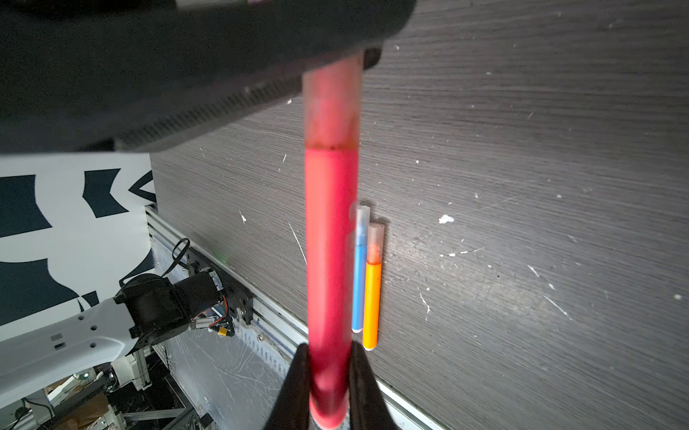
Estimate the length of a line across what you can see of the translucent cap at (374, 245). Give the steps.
True span ~ 3.8 cm
Edges: (373, 264), (376, 223)
Span in the image = sqrt((376 - 373)**2 + (264 - 223)**2) = 41 px
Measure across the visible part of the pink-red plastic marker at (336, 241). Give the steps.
True span ~ 1.4 cm
Edges: (306, 240), (354, 242)
Span in the image = sqrt((354 - 306)**2 + (242 - 240)**2) = 48 px
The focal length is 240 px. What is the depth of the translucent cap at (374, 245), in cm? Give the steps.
Distance from the camera = focal length * true span / span in the image = 240 * 3.8 / 41 = 22.2 cm
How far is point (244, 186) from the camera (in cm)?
35.3
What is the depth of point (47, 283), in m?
0.52
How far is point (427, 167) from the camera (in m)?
0.20
